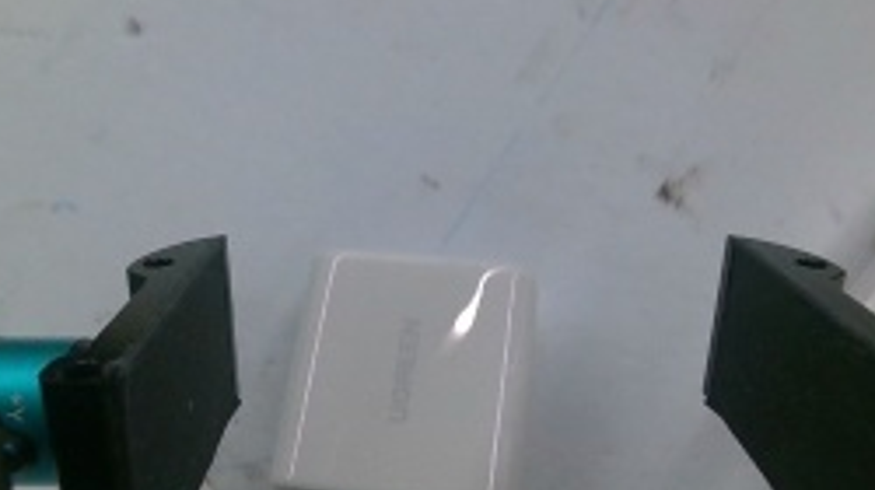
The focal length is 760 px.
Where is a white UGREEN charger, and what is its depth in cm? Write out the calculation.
Pixel: (404, 421)
Endpoints: (290, 412), (519, 434)
Apparent span = √((519 − 290)² + (434 − 412)²) = 230 px
Physical span ≈ 4.3 cm
Depth = focal length × physical span ÷ apparent span = 760 × 4.3 ÷ 230 = 14.2 cm
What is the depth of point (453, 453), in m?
0.137
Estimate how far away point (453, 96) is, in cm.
19.6
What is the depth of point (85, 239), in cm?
19.2
